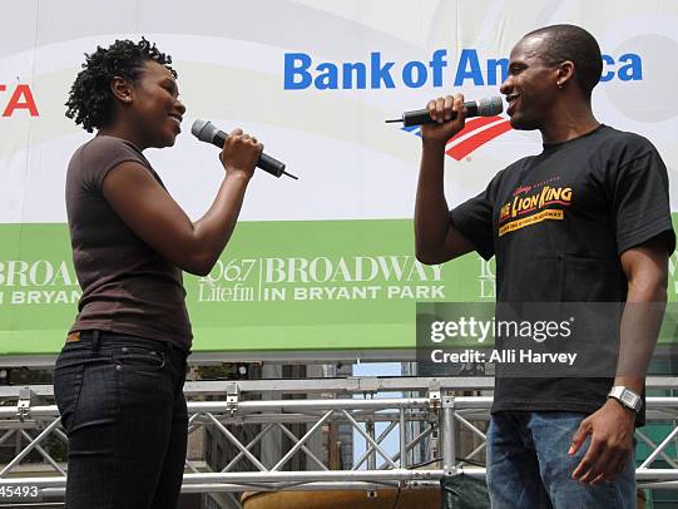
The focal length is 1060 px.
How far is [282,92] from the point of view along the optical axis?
4.67 metres

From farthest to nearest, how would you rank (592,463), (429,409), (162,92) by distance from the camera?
(429,409) > (162,92) > (592,463)

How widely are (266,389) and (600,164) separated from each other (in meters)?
2.62

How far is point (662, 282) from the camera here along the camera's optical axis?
173 cm

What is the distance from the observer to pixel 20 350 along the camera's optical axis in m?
4.44

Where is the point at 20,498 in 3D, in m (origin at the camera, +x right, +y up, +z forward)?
(-1.22, -0.94, 4.06)

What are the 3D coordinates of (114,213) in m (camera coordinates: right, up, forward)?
(-0.39, 0.07, 1.86)

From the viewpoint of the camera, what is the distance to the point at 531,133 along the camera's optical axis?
4599 mm

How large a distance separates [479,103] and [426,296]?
2.29 meters

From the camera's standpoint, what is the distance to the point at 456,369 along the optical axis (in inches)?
171

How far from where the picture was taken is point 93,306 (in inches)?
71.5

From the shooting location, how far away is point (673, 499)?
133 feet

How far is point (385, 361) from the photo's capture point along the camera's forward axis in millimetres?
4421

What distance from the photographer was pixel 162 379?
5.79 ft

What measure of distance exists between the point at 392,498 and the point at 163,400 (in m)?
2.84

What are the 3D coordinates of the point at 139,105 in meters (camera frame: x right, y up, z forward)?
(-0.38, 0.29, 2.04)

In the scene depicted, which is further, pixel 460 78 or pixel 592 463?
pixel 460 78

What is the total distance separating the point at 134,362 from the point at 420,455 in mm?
3209

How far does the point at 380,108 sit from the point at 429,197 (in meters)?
2.58

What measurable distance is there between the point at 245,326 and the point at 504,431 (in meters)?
2.66

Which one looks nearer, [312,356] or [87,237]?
[87,237]

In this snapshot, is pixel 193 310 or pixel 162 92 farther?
pixel 193 310

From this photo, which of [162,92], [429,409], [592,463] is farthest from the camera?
[429,409]
